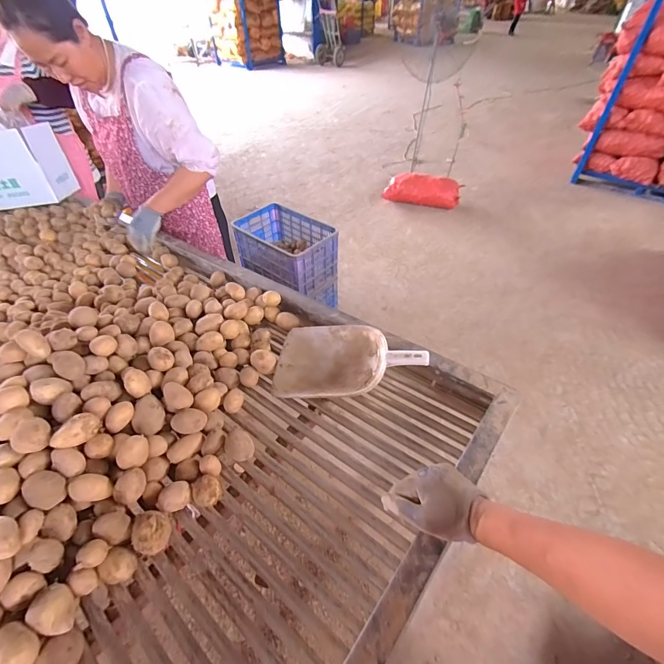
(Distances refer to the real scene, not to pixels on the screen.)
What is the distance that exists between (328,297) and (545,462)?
1.32 meters

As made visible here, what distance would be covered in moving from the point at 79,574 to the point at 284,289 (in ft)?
2.23

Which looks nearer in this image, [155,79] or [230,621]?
[230,621]

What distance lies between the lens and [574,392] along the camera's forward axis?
1781mm

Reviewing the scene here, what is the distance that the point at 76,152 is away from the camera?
67.42 inches

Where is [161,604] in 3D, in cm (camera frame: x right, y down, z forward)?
(-24.6, 39.3, 50.5)

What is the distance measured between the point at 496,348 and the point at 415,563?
5.744ft

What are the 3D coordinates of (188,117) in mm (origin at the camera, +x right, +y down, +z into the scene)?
(-432, -645, 1051)

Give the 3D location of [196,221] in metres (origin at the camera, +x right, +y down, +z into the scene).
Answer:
(-0.502, -0.410, 1.300)

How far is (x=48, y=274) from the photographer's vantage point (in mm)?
1134

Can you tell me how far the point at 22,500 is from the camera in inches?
20.82

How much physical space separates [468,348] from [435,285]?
0.58 meters

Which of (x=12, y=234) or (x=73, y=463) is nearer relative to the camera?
(x=73, y=463)

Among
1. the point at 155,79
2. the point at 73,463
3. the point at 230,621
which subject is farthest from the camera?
the point at 155,79

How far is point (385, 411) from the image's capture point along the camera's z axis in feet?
2.34

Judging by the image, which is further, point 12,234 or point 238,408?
point 12,234

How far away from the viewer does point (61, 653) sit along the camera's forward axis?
1.423 feet

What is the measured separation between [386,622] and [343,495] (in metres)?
0.20

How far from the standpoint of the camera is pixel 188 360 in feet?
2.51

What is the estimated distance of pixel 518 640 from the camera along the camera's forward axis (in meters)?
1.16

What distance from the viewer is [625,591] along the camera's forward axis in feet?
1.02

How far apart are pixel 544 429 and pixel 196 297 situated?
1648 millimetres

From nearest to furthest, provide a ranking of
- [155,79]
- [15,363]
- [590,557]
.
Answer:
[590,557] < [15,363] < [155,79]
